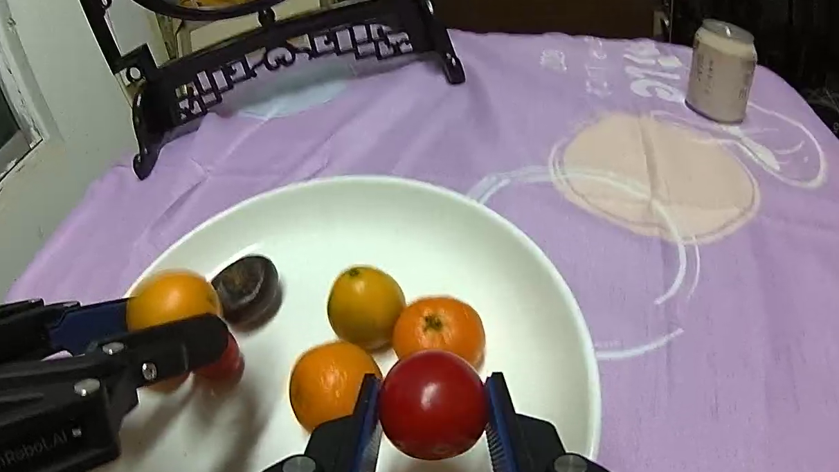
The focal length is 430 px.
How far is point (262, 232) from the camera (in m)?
0.242
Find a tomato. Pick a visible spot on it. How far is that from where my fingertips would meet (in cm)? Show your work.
Where the fingertips would meet: pixel (440, 396), depth ≈ 12.9 cm
Tomato: pixel (434, 405), depth ≈ 10.2 cm
Forward = object depth − fingertip depth = 10.2 − 12.9 = -2.7 cm
Right of the fingertips ≈ -0.2 cm
Down from the fingertips ≈ -0.5 cm
Straight-line distance = √(forward² + right² + down²) = √((-2.7)² + (-0.2)² + (-0.5)²) = 2.8 cm
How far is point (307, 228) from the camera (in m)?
0.243
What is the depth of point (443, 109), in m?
0.372
